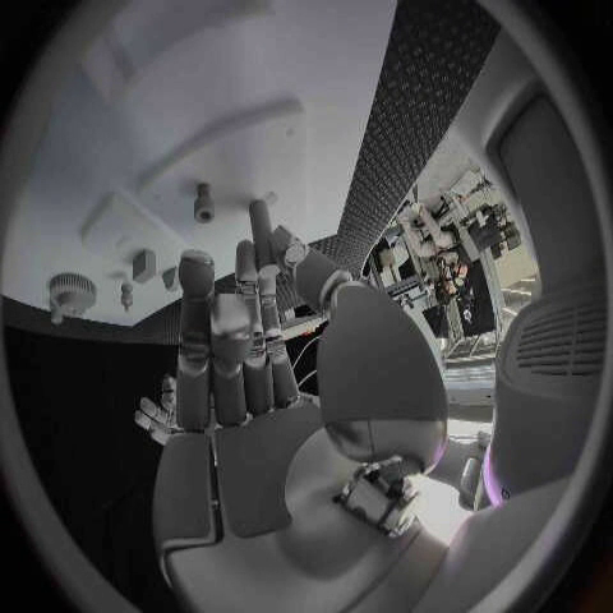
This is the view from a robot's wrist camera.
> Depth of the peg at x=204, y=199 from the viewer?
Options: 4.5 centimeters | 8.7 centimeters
8.7 centimeters
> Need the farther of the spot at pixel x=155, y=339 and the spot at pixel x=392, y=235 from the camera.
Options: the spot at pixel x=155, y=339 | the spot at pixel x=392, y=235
the spot at pixel x=392, y=235
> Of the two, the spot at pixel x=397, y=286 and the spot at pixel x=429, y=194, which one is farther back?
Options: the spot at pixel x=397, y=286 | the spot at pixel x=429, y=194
the spot at pixel x=429, y=194
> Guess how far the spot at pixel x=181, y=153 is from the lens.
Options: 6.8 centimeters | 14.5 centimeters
6.8 centimeters
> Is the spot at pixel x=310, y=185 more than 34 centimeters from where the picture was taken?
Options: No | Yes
No
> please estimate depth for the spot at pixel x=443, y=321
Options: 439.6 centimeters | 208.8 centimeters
208.8 centimeters
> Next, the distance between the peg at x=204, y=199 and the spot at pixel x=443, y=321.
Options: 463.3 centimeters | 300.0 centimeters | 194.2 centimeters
300.0 centimeters
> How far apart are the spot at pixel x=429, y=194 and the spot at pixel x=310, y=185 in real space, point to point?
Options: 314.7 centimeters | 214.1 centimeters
214.1 centimeters
